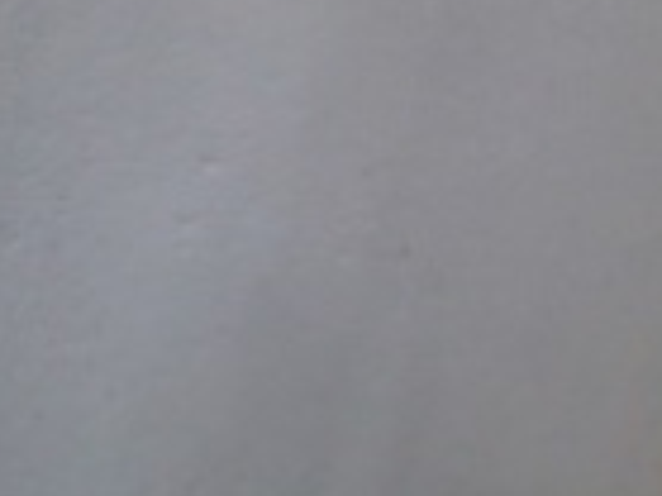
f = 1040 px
### How far is pixel (564, 403) from me, looking through this camera? No need to be exact.
26 centimetres

### Distance of pixel (54, 250) from the lens? No need to be exact.
22 centimetres

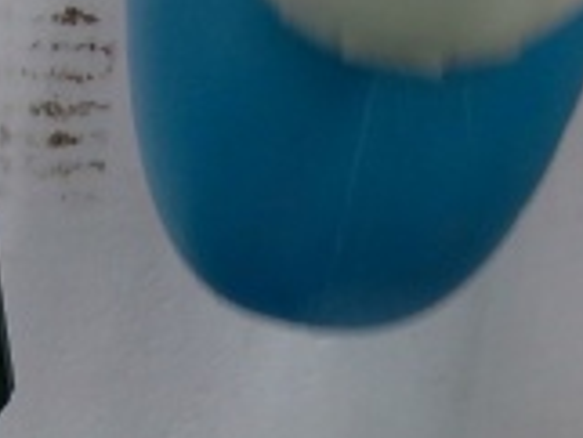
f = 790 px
### How far is pixel (479, 385) from me, looking through this camera? No need to be exact.
30 centimetres

### Distance of pixel (124, 229) from the lens? No need to be exact.
30 centimetres

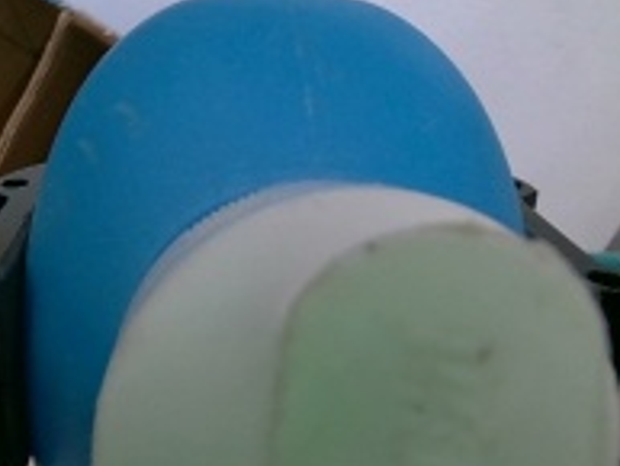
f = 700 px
### How far is pixel (101, 14) from me, looking through this camera? No need to be exact.
39 centimetres

### Distance of pixel (599, 245) from the lens? No need to be exact.
44 centimetres

